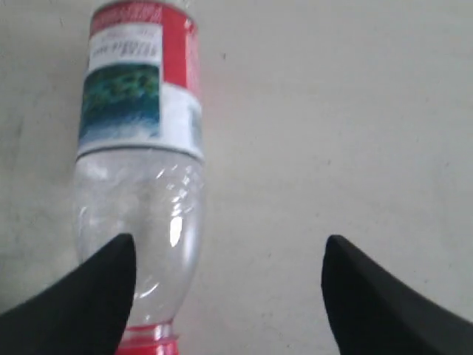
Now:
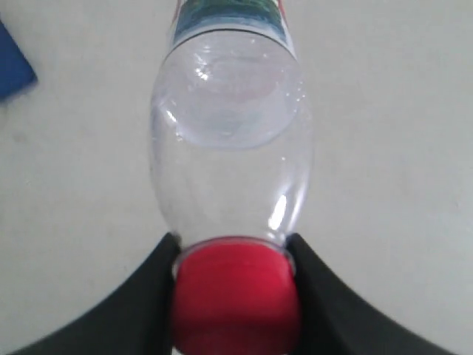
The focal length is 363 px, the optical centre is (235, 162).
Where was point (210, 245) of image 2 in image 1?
on the gripper
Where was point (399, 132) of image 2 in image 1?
out of view
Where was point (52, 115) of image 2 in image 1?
out of view
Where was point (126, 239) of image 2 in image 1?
out of view
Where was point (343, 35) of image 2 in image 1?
out of view
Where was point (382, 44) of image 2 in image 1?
out of view
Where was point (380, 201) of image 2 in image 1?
out of view
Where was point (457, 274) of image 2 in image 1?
out of view
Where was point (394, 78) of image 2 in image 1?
out of view
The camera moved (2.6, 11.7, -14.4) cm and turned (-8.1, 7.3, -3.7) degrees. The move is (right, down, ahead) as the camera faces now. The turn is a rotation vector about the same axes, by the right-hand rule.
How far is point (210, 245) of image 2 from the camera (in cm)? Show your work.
In image 1: it moves with the camera, so can't triangulate
Depth by eye ≈ 8.9 cm
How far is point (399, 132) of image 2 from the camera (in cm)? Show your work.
In image 1: out of view, so can't triangulate
Depth by eye ≈ 40.5 cm
